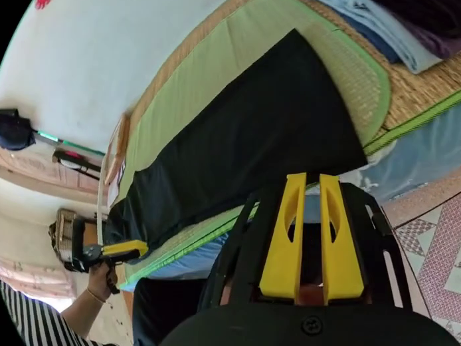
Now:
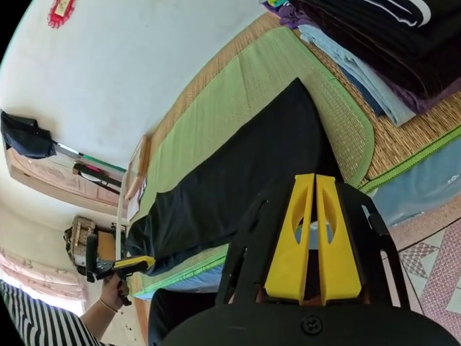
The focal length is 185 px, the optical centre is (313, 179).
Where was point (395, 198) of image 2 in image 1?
[414, 154]
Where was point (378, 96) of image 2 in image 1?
[394, 40]
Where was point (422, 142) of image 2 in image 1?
[445, 91]
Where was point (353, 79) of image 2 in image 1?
[362, 27]
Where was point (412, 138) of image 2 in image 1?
[433, 87]
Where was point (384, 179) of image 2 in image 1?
[405, 129]
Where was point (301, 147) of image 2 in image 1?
[301, 98]
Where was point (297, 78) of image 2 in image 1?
[294, 30]
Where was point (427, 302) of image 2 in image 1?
[425, 281]
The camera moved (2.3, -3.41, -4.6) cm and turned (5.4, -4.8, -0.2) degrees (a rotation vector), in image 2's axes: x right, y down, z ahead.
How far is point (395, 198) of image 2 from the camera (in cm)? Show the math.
In image 1: (414, 154)
Lens distortion: too large to triangulate
Depth: about 23.3 cm
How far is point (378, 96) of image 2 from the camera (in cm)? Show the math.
In image 1: (394, 40)
Lens distortion: too large to triangulate
Depth: about 21.4 cm
